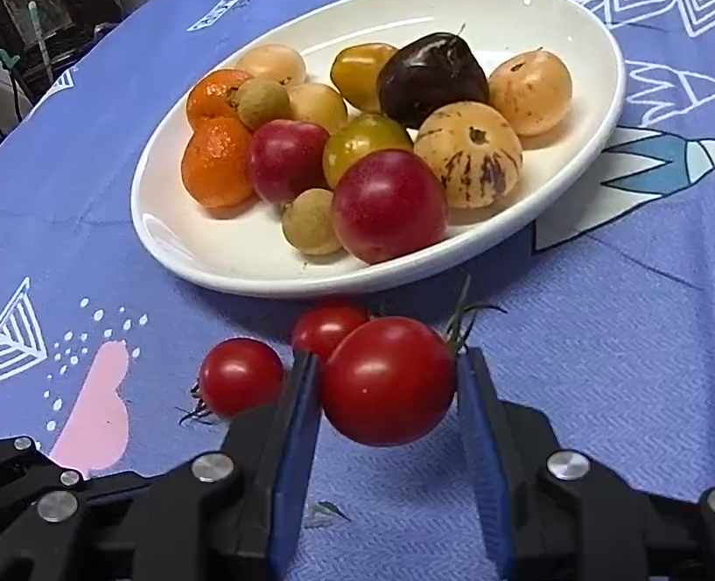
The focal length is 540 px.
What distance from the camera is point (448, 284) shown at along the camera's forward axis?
19.8cm

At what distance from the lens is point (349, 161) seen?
0.20 meters

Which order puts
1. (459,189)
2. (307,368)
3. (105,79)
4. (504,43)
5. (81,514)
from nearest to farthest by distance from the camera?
(81,514) → (307,368) → (459,189) → (504,43) → (105,79)

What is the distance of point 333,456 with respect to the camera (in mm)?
172

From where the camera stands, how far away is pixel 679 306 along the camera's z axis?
155mm

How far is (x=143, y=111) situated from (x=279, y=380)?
1.035 ft

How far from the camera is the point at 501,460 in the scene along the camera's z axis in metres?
0.09

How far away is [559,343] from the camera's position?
0.548ft

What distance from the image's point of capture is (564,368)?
0.528 ft

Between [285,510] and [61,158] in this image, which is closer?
[285,510]

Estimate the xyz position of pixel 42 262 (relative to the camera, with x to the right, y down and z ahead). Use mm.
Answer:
(-207, -13, 309)

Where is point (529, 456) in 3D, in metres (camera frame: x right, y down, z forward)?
(0.029, 0.029, 0.087)

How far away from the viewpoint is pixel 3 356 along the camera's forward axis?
0.27m

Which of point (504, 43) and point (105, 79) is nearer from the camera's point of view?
point (504, 43)

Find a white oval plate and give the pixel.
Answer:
(552, 157)

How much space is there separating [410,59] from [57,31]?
5.627 feet

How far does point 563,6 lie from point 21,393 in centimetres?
35.5

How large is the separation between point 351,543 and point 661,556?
0.10 m
